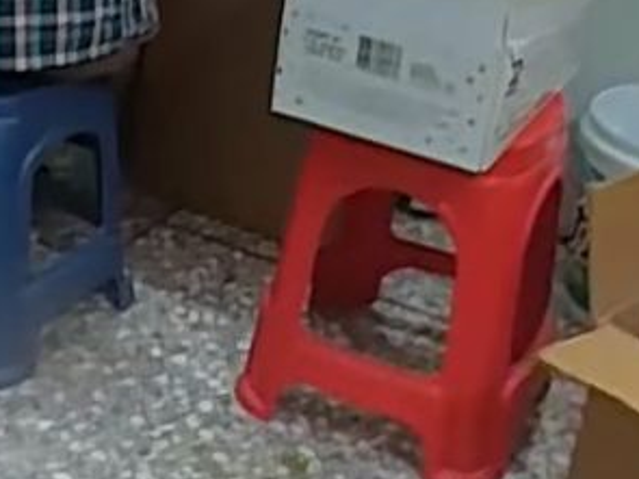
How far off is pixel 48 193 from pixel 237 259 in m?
0.413

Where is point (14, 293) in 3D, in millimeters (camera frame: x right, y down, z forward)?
(-455, 82, 1919)

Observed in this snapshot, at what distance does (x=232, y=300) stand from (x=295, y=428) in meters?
0.330

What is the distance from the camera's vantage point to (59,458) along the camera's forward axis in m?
1.681

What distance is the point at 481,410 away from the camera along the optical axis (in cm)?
175.5

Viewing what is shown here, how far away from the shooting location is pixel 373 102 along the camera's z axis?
1.510 meters

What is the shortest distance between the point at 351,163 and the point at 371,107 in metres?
0.132

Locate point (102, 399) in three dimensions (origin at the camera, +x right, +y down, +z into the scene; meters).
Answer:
(-0.302, 0.224, 1.813)

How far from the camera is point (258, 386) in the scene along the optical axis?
180.4cm

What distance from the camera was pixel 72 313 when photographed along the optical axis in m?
1.966

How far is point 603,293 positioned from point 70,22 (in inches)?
29.50

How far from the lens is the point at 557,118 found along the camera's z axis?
1.742 metres

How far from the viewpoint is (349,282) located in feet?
6.994

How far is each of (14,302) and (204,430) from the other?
368 millimetres

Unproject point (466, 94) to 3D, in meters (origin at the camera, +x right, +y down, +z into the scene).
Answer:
(0.162, -0.161, 1.460)

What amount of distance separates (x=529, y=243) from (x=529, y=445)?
32.5 centimetres

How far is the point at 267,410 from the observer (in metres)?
1.822

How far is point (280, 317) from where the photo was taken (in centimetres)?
180.7

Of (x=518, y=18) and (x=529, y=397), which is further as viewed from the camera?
(x=529, y=397)
